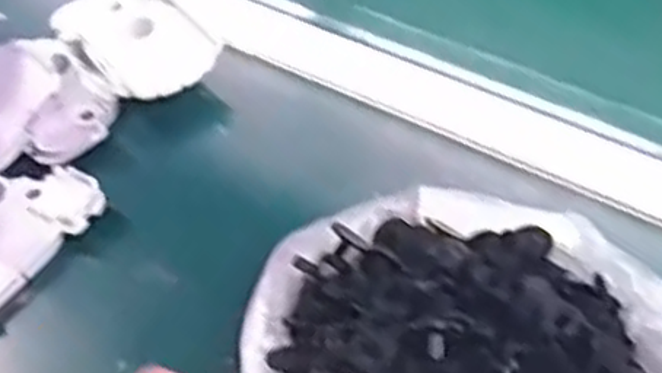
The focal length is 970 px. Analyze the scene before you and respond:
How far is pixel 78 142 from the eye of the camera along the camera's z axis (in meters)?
0.548

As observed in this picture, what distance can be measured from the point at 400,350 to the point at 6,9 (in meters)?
0.541

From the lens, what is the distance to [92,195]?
51.4 centimetres

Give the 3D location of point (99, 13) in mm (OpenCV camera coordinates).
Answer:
(-141, -105, 594)

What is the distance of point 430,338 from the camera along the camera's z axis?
14.92 inches

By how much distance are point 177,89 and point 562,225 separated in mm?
238

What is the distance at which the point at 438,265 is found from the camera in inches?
15.86

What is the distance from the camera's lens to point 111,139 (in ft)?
1.843

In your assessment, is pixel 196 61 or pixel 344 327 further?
pixel 196 61

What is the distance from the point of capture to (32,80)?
1.768 ft

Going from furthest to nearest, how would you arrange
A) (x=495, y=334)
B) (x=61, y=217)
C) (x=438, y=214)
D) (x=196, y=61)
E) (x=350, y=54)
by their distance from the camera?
1. (x=350, y=54)
2. (x=196, y=61)
3. (x=61, y=217)
4. (x=438, y=214)
5. (x=495, y=334)

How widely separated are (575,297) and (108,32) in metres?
0.326

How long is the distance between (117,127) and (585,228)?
0.889 feet

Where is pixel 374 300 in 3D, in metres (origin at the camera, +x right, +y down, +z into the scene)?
(0.018, 0.048, 0.405)

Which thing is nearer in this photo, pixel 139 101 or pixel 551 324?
pixel 551 324

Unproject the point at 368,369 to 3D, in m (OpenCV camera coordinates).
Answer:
(0.015, 0.072, 0.381)

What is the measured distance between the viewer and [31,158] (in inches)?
21.36

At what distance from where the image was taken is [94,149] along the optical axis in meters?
0.555

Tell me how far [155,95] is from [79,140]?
49mm

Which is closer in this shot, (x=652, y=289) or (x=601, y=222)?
(x=652, y=289)

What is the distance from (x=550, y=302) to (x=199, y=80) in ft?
0.839

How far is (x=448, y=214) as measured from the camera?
0.445 metres

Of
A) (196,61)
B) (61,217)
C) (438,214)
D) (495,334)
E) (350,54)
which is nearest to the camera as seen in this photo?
(495,334)
